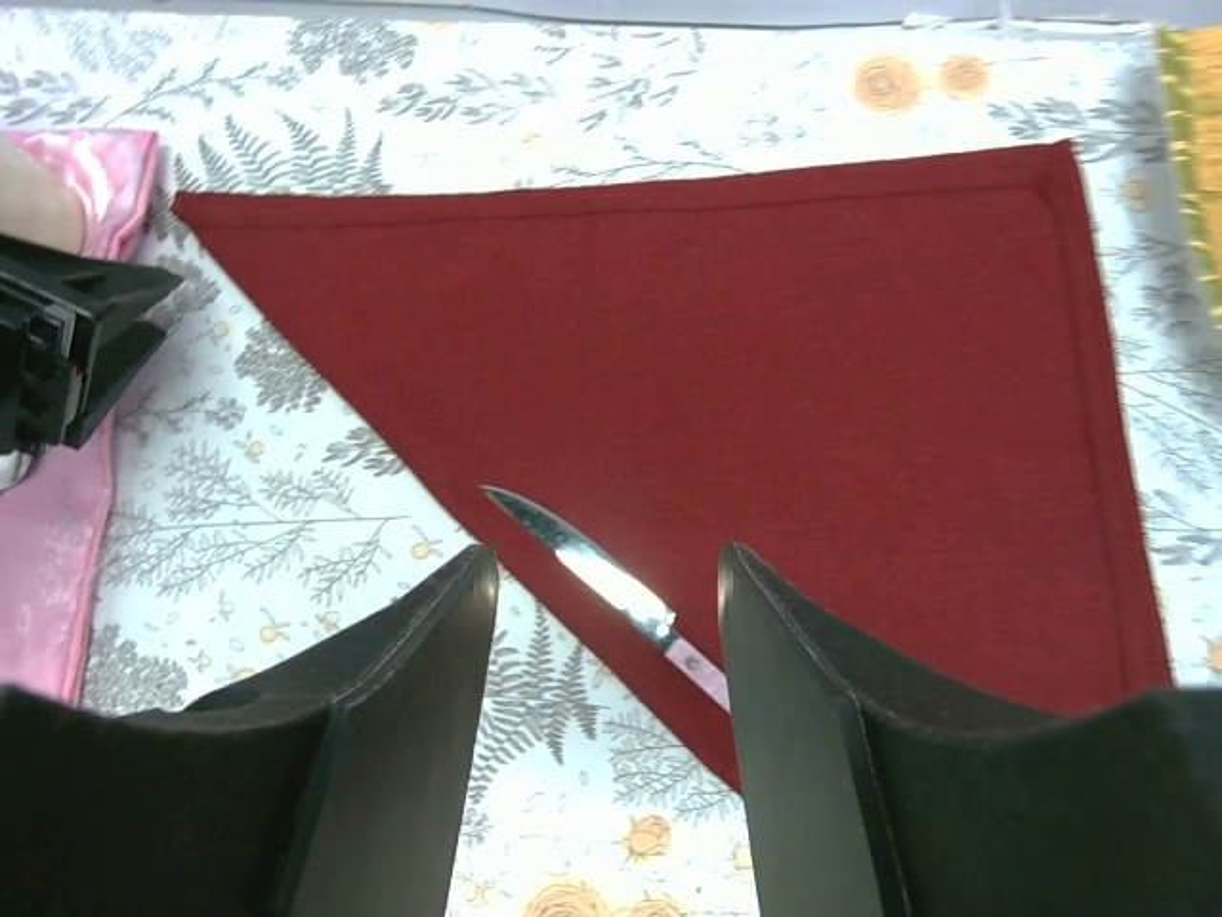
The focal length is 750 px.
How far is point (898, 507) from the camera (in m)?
0.36
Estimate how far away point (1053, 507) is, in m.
0.35
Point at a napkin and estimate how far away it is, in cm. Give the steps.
Pixel: (837, 367)
Edges: (657, 185), (690, 745)
Span in pixels = √((690 − 657)² + (745 − 185)²) = 561 px
Physical span ≈ 28.2 cm
Depth = focal length × physical span / span in pixels = 750 × 28.2 / 561 = 37.7 cm
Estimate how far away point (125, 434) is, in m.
0.40
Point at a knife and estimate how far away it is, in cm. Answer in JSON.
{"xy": [592, 564], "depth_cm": 36.3}
